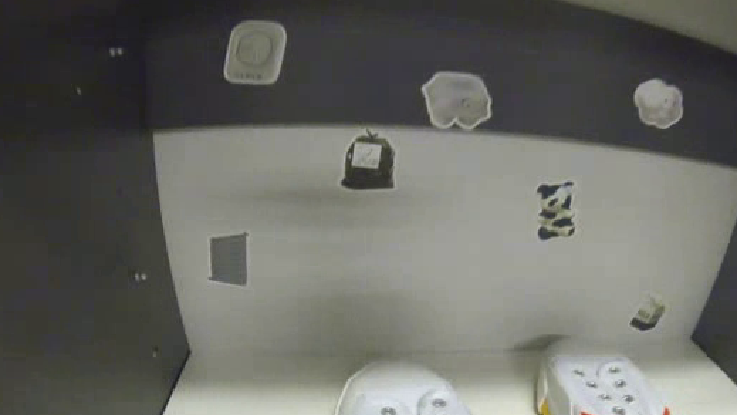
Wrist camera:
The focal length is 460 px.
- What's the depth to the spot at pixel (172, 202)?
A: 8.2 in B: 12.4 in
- B: 12.4 in
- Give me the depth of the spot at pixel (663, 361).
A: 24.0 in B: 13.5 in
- B: 13.5 in
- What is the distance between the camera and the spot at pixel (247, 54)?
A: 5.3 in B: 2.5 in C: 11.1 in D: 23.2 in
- C: 11.1 in
